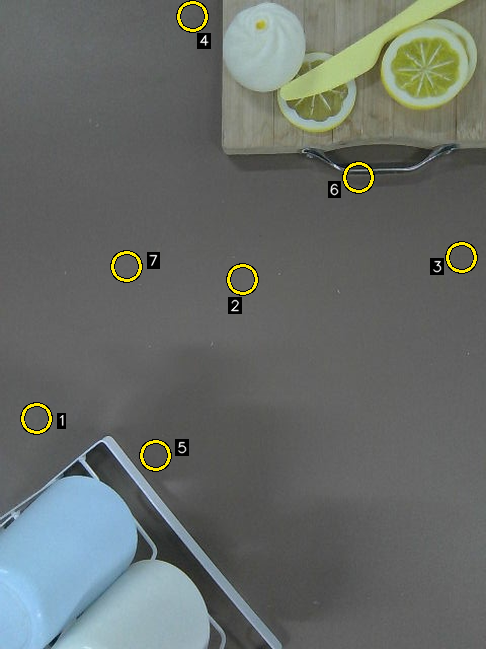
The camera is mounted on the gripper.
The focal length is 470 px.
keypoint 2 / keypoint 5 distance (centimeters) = 16.2
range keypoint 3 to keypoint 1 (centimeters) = 36.9
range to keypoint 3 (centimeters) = 36.0
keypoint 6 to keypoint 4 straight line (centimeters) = 18.8
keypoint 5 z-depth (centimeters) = 39.0
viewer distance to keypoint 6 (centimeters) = 36.7
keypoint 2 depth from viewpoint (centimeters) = 37.9
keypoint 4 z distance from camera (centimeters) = 38.0
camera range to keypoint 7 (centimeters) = 39.0
